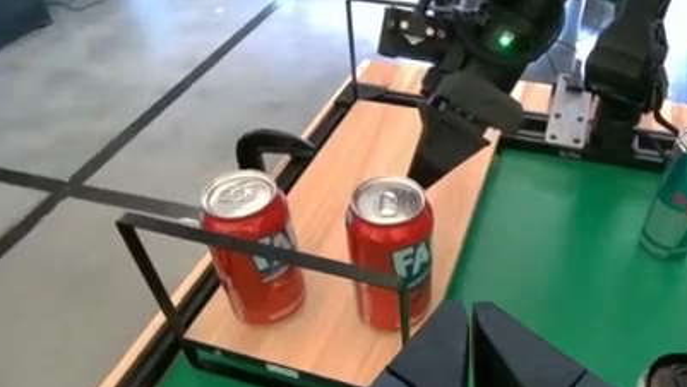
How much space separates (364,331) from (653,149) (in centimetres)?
47.4

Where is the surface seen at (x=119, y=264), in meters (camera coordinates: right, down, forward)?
(-0.702, 0.229, 1.848)

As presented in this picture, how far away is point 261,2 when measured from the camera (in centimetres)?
362.1

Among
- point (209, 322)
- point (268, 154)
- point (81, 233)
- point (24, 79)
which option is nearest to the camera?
point (209, 322)

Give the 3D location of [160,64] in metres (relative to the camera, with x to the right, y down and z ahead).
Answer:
(-0.918, -0.653, 3.012)

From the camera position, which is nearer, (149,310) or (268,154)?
(268,154)

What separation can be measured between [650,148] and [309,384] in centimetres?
53.3

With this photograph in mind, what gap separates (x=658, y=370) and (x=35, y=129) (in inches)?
108.07

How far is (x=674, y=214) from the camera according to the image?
52.3 cm

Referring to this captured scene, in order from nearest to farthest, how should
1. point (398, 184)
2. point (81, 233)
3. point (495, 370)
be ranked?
point (495, 370), point (398, 184), point (81, 233)

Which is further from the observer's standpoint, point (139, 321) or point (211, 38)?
point (211, 38)

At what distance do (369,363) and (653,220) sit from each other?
1.123ft

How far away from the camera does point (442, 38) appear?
1.356ft

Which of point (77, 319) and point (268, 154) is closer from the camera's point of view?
point (268, 154)

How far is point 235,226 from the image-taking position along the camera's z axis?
0.406m

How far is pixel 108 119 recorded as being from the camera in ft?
8.511

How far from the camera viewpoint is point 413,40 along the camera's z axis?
425 millimetres

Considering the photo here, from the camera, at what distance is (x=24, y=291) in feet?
5.871

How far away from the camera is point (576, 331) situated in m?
0.504

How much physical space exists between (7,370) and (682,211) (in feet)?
5.484

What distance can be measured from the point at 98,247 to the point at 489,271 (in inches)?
64.84

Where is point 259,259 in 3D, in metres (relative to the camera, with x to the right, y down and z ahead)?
(-0.061, 0.050, 0.425)

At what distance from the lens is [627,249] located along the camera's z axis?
579 millimetres
